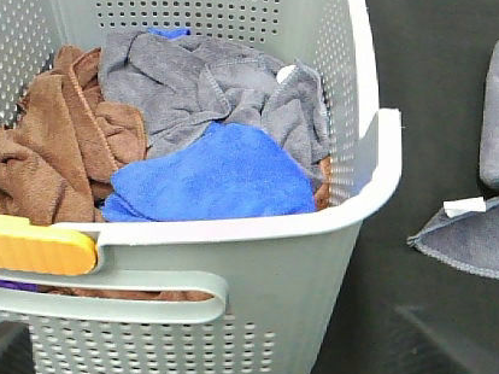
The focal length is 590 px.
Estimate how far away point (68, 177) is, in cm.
42.8
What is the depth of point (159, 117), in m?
0.476
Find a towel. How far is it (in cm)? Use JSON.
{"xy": [188, 82], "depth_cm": 48.9}
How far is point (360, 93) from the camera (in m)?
0.331
